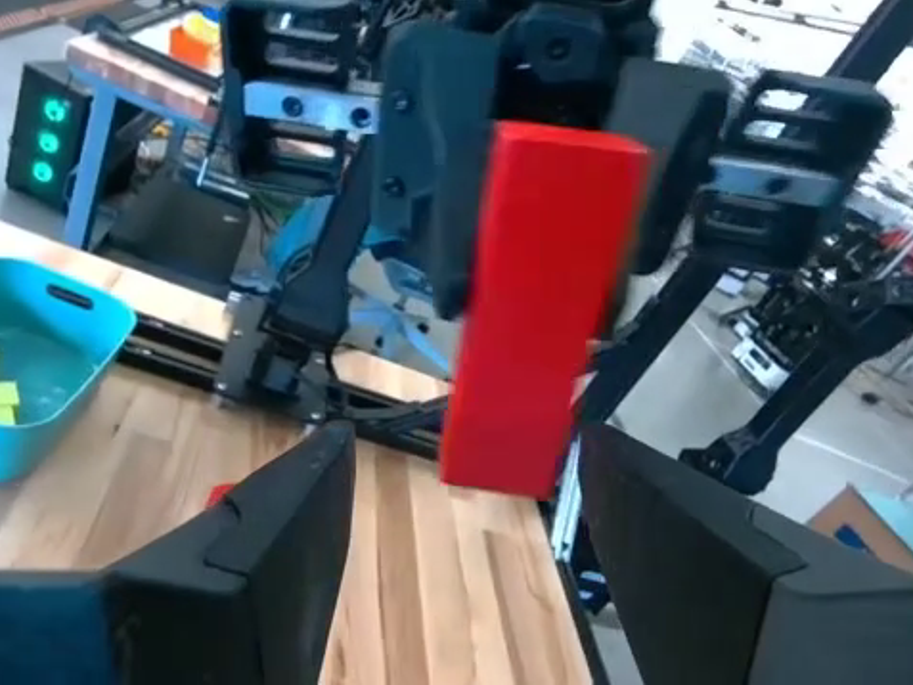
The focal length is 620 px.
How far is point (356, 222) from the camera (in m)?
0.616
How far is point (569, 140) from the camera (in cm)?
10.6
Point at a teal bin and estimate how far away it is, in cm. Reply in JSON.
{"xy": [54, 322], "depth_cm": 61.7}
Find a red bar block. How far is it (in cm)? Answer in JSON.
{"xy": [567, 175], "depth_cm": 10.7}
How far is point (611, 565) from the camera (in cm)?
9.2
